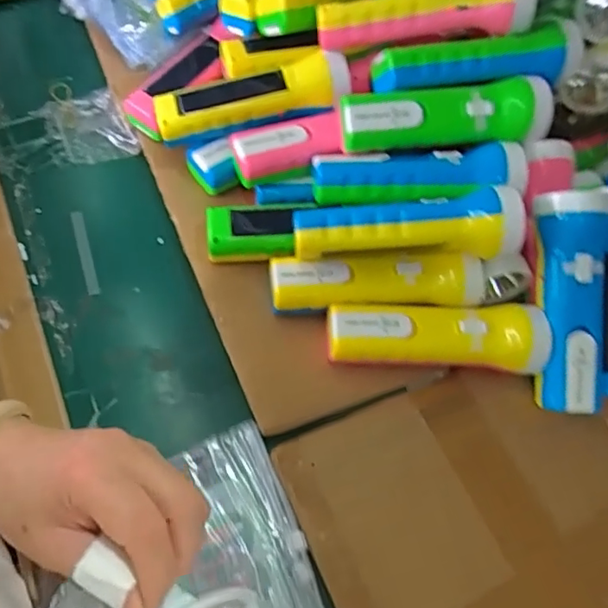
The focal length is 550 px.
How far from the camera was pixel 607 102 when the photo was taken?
0.494m

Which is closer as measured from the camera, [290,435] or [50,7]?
[290,435]

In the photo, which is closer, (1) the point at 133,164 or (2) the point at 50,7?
(1) the point at 133,164

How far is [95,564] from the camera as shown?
244 millimetres

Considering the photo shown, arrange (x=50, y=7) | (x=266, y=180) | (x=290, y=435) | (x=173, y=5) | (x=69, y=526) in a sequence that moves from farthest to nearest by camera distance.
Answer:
(x=50, y=7) → (x=173, y=5) → (x=266, y=180) → (x=290, y=435) → (x=69, y=526)

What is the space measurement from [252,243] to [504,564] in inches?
11.36

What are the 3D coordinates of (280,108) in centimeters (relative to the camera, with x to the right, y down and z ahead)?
(-2.0, -16.1, 45.2)

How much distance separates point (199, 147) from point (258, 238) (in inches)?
4.18

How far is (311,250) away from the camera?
0.399m

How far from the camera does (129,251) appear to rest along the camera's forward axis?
0.468 meters

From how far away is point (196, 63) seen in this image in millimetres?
518

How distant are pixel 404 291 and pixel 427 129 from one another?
0.126 m

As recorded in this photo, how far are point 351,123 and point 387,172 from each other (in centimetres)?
4.6

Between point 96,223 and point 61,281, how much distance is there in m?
0.060

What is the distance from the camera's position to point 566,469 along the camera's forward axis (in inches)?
16.28

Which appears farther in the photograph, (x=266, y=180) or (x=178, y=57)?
(x=178, y=57)

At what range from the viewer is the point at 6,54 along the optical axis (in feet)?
2.028

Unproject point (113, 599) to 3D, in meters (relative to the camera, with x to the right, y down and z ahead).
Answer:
(-0.084, 0.131, 0.239)

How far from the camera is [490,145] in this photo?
1.425 feet

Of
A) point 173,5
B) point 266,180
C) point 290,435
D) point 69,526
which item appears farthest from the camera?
point 173,5

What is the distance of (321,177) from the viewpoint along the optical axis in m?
0.423

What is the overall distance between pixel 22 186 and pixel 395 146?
338 mm

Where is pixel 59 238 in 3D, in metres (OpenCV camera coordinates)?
(-0.215, -0.057, 0.474)
